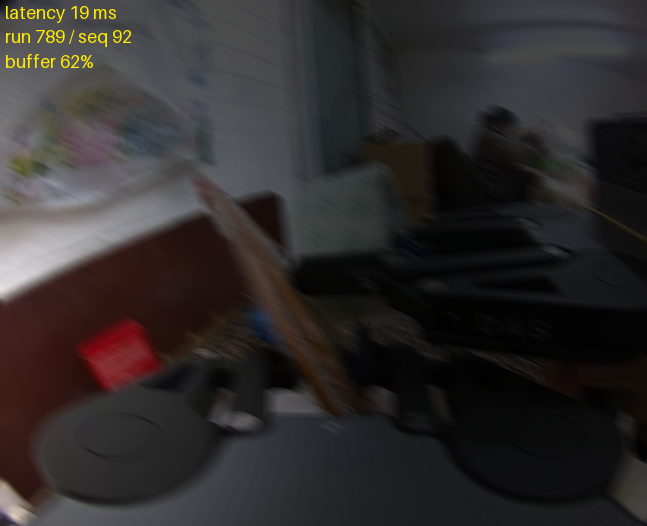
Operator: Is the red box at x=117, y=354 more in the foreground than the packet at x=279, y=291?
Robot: No.
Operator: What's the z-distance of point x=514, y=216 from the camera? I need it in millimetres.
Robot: About 130 millimetres.
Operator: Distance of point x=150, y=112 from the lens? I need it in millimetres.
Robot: About 345 millimetres.
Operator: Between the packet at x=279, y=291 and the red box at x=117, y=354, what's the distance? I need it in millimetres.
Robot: About 351 millimetres.
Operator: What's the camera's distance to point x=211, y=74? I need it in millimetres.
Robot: About 536 millimetres.
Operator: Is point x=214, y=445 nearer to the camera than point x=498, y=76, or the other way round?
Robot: Point x=214, y=445.
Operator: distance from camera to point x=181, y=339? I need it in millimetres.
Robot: About 485 millimetres.
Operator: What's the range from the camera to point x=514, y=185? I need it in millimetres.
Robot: About 1648 millimetres.
